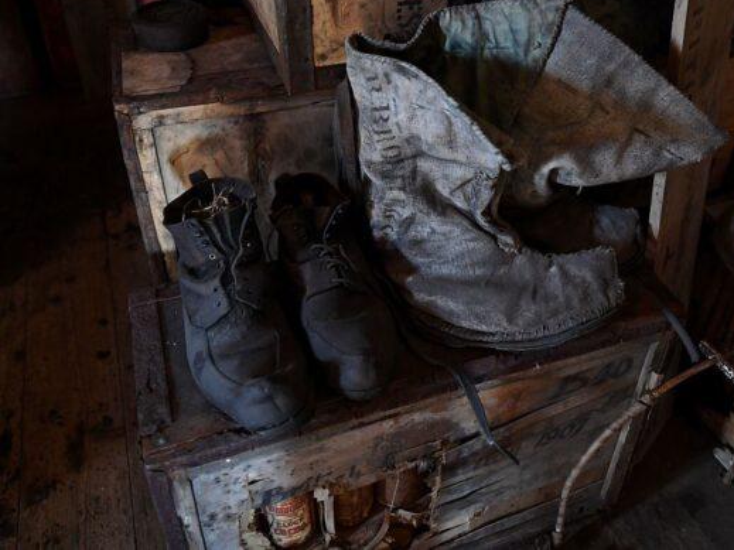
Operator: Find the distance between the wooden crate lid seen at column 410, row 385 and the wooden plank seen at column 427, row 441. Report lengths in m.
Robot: 0.11
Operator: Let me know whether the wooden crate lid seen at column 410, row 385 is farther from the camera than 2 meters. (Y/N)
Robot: N.
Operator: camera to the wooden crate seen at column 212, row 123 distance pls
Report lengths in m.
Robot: 1.53
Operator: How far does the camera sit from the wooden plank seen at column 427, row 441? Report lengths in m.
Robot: 1.43
